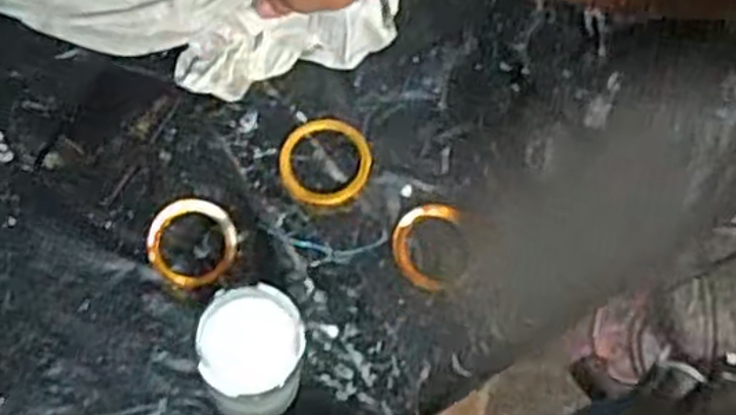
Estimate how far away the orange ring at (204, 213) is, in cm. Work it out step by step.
Endpoints: (190, 197), (190, 292)
Physical span ≈ 7.4 cm
Span in pixels = 292 − 197 = 95 px
Focal length ≈ 870 px
Distance from the camera = focal length × physical span / span in pixels = 870 × 7.4 / 95 = 67.8 cm
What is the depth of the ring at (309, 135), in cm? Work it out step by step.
Endpoints: (278, 164), (372, 164)
Physical span ≈ 7.8 cm
Span in pixels = 372 − 278 = 94 px
Distance from the camera = focal length × physical span / span in pixels = 870 × 7.8 / 94 = 72.2 cm
